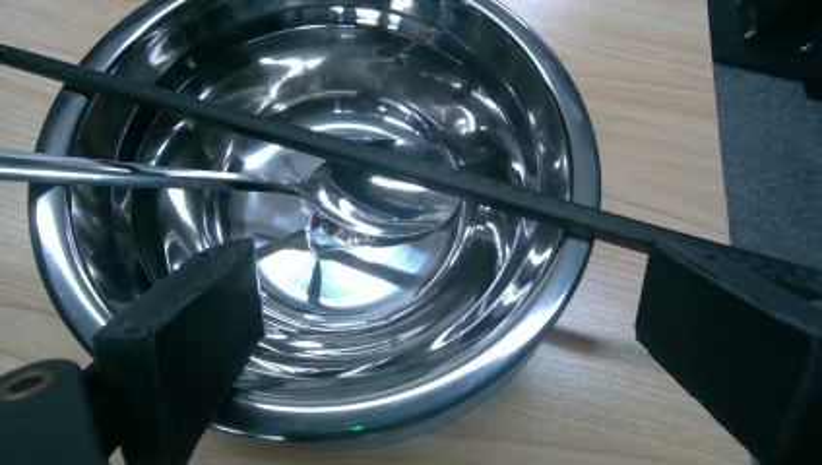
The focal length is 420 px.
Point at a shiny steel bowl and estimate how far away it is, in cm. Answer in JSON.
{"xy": [400, 340], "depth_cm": 12.1}
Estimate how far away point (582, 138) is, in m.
0.109
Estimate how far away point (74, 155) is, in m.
0.100
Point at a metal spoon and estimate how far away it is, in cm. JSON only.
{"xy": [386, 208], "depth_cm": 13.7}
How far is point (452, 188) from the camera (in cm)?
9.0
